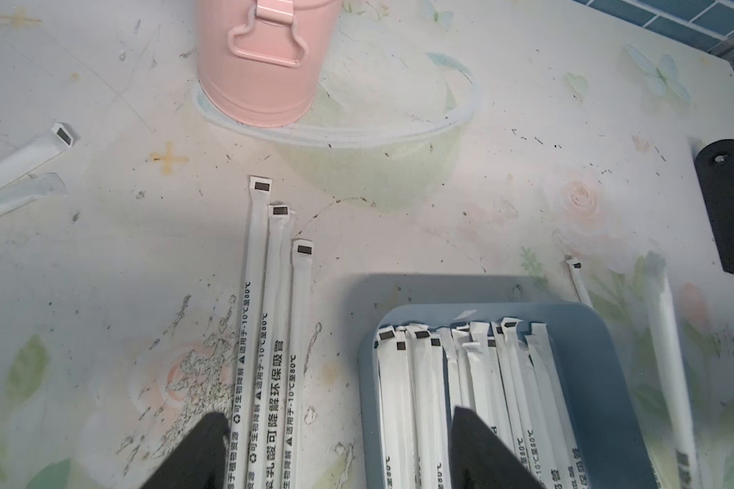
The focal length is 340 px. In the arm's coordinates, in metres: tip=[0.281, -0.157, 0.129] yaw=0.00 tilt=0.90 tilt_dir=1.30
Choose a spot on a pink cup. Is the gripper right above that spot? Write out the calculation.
Pink cup: at (265, 9)
Where the gripper would land: (272, 392)
Gap right in the image ≈ -0.029 m
Gap up in the image ≈ 0.166 m
Image right, in the arm's axes = (cos(yaw), sin(yaw)) = (cos(0.00), sin(0.00)) = (1.000, 0.000)
Image up, in the arm's axes = (-sin(yaw), cos(yaw)) = (0.000, 1.000)
Move = gap right × image right + gap up × image up = -0.029 × (1.000, 0.000) + 0.166 × (0.000, 1.000) = (-0.029, 0.166) m
Target = tip + move = (0.281, -0.157) + (-0.029, 0.166) = (0.252, 0.009) m
Distance to move = √((-0.029)² + 0.166²) = 0.169 m
Lined up (within 0.02 m)? 0.169 ≥ 0.02, so no
